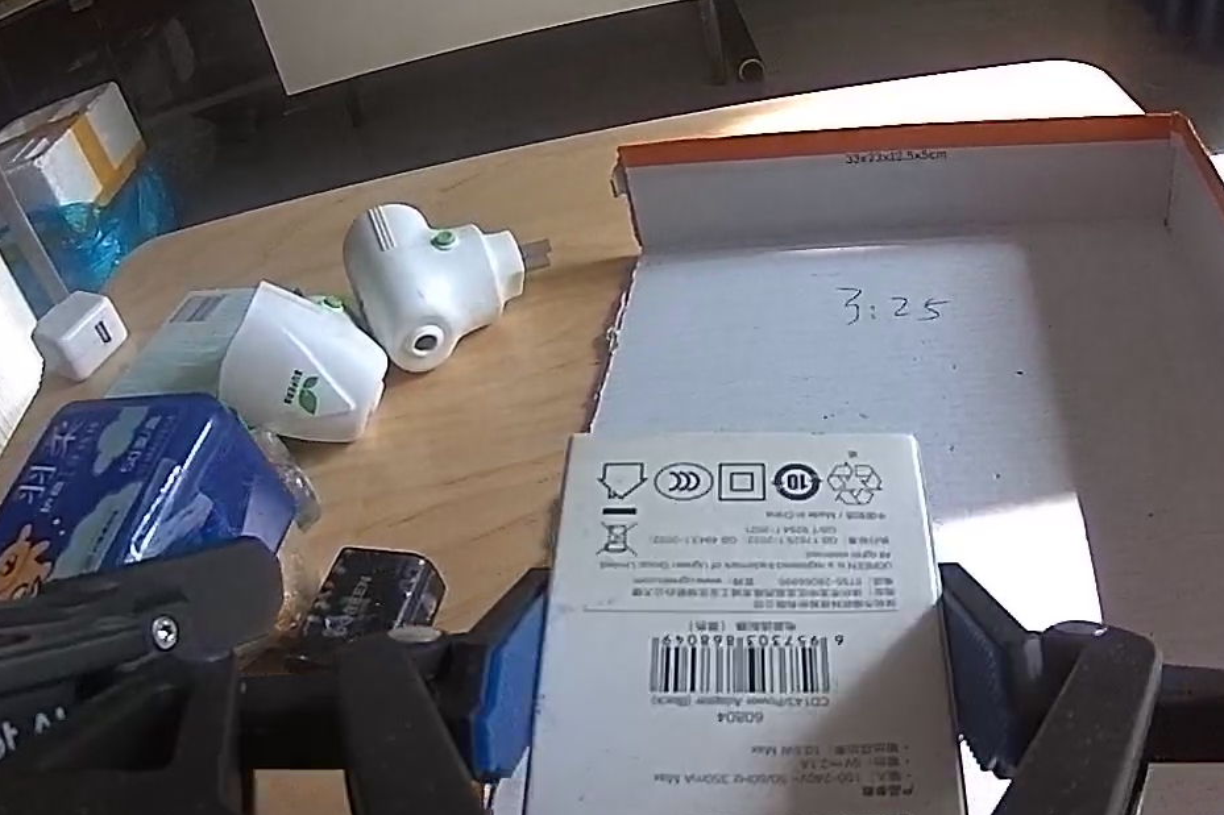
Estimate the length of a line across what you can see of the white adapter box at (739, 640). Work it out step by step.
Physical size ≈ 5.0 cm
Endpoints: (542, 643), (942, 638)
Size in the image = √((942 - 542)² + (643 - 638)²) = 400 px
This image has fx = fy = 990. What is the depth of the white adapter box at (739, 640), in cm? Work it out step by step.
Depth = focal length · physical size / size in the image = 990 · 5.0 / 400 = 12.4 cm
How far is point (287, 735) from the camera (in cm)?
8.3
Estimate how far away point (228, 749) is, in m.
0.072
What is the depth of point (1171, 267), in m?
0.350
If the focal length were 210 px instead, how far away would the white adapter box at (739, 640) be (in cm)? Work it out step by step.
Depth = focal length · physical size / size in the image = 210 · 5.0 / 400 = 2.6 cm
